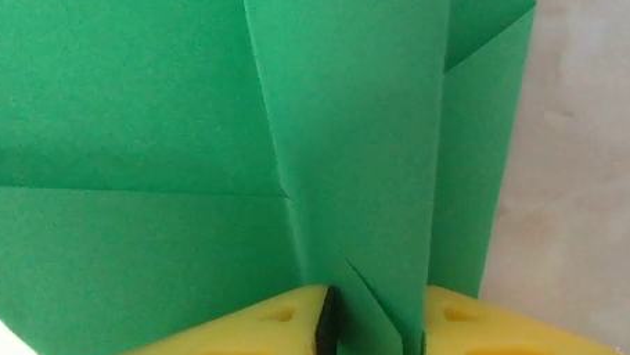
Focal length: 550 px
| gripper advance to level with the creased green paper sheet at column 226, row 45 (meters) | 0.025 |
| Own-frame vertical end effector shift toward the creased green paper sheet at column 226, row 45 | up |
| lateral correction for the creased green paper sheet at column 226, row 45 | left |
